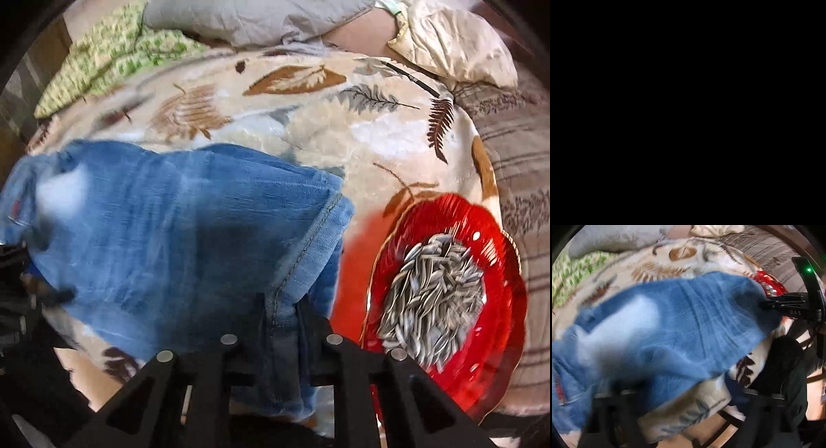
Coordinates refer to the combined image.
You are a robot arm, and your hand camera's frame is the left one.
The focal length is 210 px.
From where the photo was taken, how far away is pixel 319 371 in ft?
0.214

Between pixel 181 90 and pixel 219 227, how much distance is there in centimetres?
29.0

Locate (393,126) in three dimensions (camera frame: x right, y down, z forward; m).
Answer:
(0.154, -0.156, 0.221)

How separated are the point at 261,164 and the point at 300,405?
0.539 feet

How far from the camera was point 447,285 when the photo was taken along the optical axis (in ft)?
0.460

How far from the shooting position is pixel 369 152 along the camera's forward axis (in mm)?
203

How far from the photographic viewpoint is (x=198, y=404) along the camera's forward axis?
0.044 meters

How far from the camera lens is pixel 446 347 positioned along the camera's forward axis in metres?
0.126

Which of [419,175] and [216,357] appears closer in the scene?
[216,357]

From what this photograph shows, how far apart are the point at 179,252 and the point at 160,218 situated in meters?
0.032

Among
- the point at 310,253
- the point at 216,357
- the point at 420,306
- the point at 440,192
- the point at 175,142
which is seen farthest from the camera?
the point at 175,142

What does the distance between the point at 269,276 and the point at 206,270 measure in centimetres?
4.4

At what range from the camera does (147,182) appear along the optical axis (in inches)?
5.89

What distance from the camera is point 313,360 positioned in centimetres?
7.0

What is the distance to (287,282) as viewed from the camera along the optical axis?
0.116 m

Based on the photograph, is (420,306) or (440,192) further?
(440,192)

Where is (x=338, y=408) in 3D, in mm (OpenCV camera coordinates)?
(18, 50, 48)
